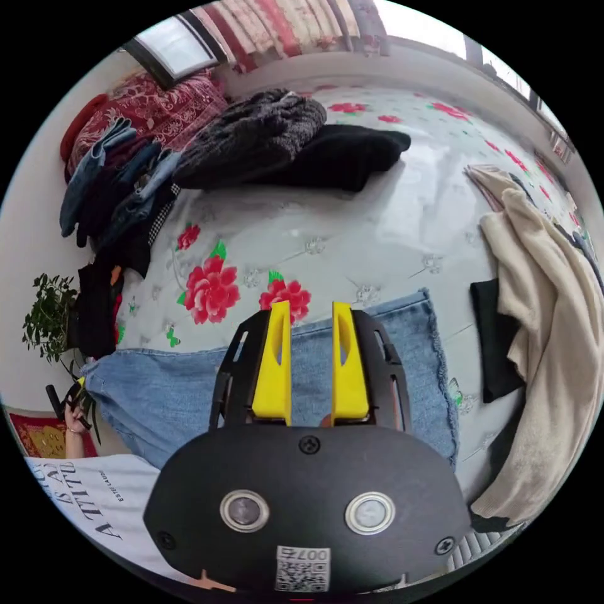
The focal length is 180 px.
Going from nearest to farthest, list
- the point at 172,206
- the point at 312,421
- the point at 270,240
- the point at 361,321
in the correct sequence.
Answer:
the point at 361,321 → the point at 312,421 → the point at 270,240 → the point at 172,206

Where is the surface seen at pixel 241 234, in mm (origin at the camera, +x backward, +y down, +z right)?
(-309, -140, -116)

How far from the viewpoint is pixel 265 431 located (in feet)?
0.15

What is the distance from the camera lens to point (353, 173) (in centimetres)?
24.6

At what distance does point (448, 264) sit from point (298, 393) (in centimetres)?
29.3

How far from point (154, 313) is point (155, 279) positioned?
89 millimetres

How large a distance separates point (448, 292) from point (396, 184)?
0.22 m

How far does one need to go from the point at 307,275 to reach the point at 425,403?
24.6 centimetres

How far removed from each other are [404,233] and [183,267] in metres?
0.44

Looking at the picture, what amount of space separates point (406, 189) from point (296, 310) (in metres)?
0.30

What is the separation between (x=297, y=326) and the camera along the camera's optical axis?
0.810 ft

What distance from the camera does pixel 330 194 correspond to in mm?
282

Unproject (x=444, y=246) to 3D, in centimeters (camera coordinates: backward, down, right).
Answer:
(-21.7, -9.8, 22.7)

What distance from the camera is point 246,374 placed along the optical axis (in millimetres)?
72

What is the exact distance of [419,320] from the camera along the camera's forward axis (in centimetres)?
20.9

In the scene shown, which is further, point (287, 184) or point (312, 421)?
point (287, 184)

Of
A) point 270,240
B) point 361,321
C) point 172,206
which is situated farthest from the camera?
point 172,206

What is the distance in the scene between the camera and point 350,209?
266 millimetres

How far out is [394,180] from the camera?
258mm

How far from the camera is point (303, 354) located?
0.23m

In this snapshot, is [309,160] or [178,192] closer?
[309,160]

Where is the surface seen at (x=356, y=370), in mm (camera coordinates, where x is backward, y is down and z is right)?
(-72, 27, 24)

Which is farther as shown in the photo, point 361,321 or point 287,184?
point 287,184
